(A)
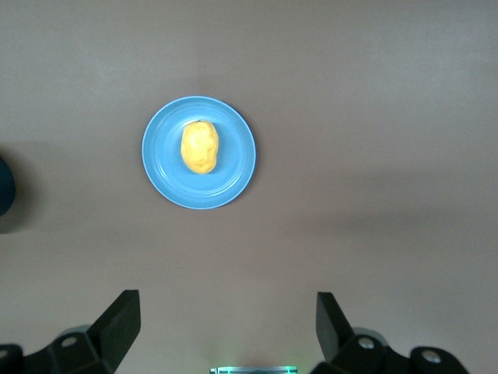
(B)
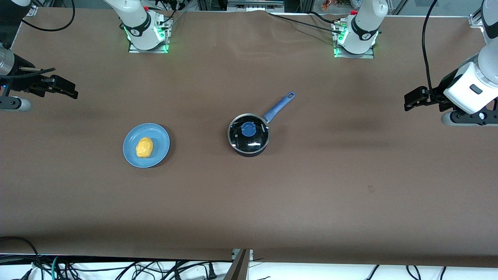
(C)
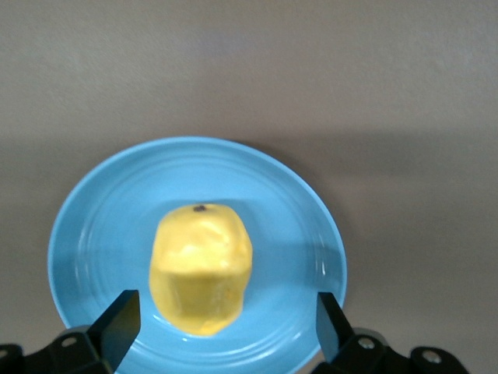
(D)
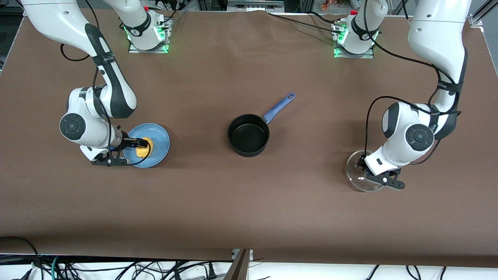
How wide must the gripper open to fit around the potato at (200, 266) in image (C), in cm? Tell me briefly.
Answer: The potato at (200, 266) in image (C): about 5.9 centimetres.
